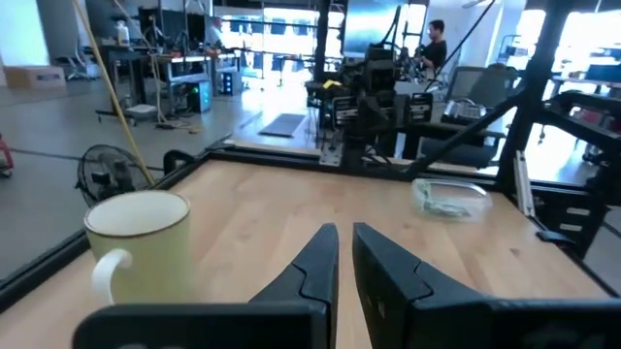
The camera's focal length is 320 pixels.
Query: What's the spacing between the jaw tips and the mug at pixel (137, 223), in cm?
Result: 30.1 cm
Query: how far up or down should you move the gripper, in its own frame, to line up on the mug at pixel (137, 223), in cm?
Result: down: 10.4 cm
